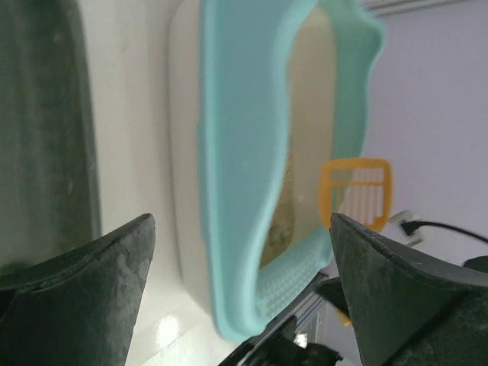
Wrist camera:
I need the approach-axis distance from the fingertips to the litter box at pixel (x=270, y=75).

6.2 inches

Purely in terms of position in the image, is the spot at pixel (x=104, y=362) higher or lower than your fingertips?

lower

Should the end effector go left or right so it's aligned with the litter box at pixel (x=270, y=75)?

right

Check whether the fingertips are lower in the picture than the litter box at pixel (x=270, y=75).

yes

